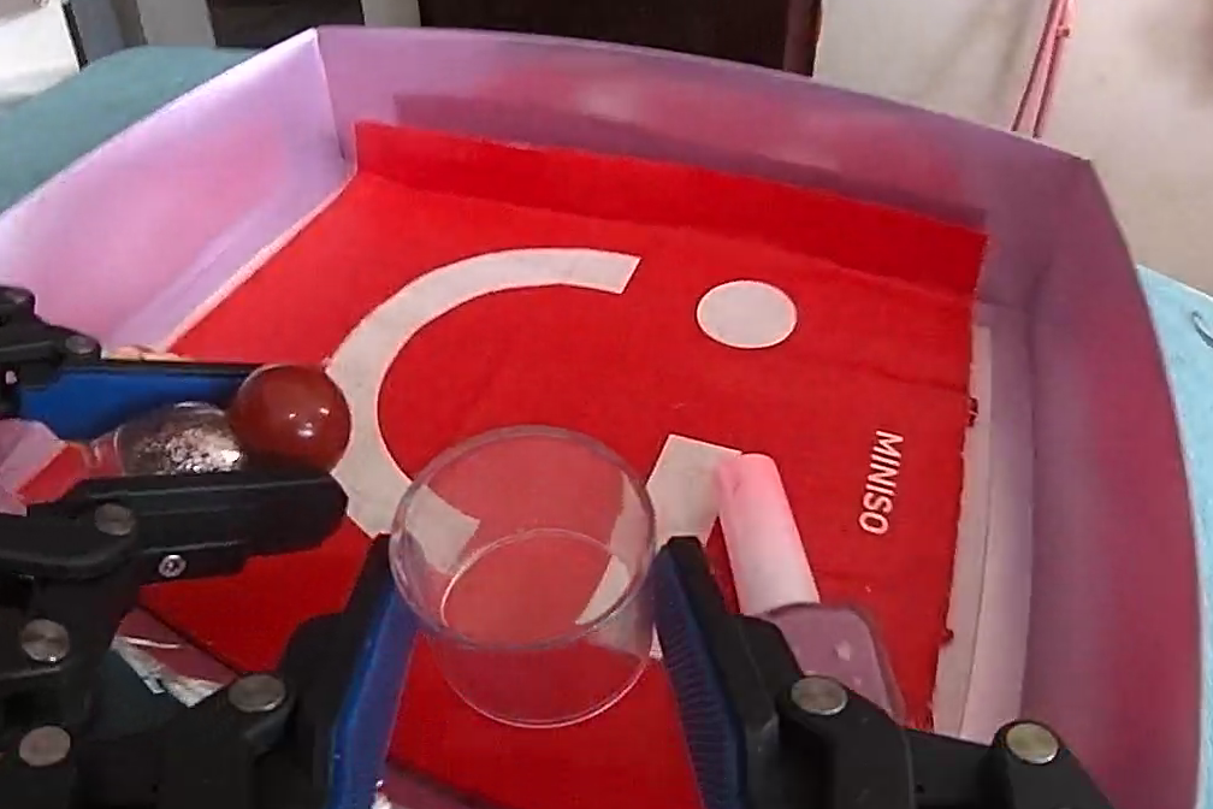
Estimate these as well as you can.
Q1. What's the minimum gripper opening that fits around the cup seen at column 521, row 536, in m? Round it. Leave out the unit.
A1. 0.04

Q2. What is the true 3D distance from the pink tube seen at column 756, row 514 to the cup seen at column 521, row 536, in m? Round it. Leave out the unit.
A2. 0.07

Q3. Which is closer to the camera if you compare the cup seen at column 521, row 536 and the pink tube seen at column 756, row 514?
A3. cup

